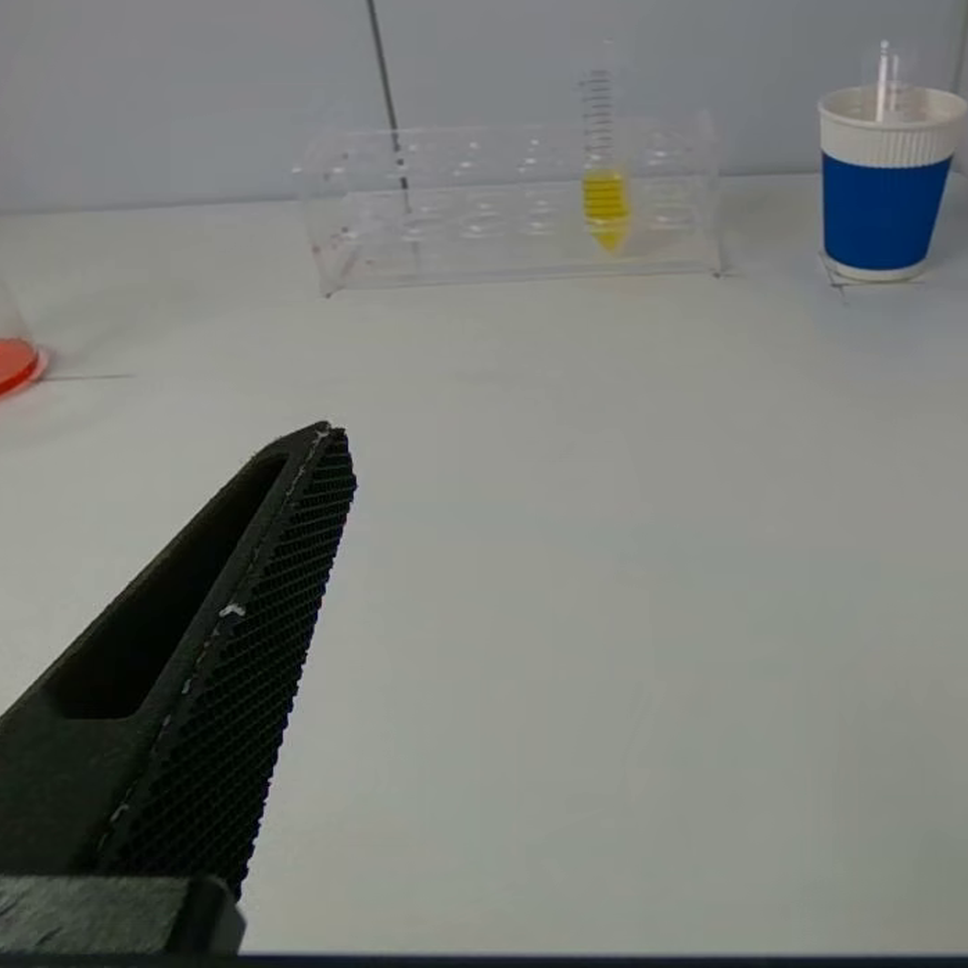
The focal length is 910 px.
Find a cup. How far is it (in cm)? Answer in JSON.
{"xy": [888, 140], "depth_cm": 45.6}
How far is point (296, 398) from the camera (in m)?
0.44
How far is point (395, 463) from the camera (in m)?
0.39
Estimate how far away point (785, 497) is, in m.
0.36
